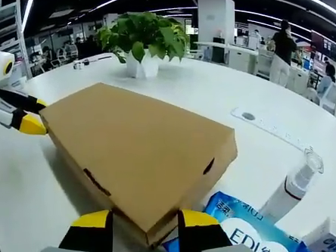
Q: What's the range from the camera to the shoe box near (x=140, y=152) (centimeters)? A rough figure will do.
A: Looks like 14 centimeters.
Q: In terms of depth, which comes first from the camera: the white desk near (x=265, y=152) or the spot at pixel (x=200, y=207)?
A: The spot at pixel (x=200, y=207) is nearer the lens.
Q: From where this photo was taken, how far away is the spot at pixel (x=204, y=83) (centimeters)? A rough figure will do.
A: 60 centimeters from the camera.
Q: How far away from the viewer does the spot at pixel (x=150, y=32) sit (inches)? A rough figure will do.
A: 20 inches or so.
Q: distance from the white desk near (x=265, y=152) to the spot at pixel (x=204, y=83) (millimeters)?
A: Looks like 386 millimeters.
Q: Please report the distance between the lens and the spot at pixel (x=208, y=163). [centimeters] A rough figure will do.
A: About 13 centimeters.
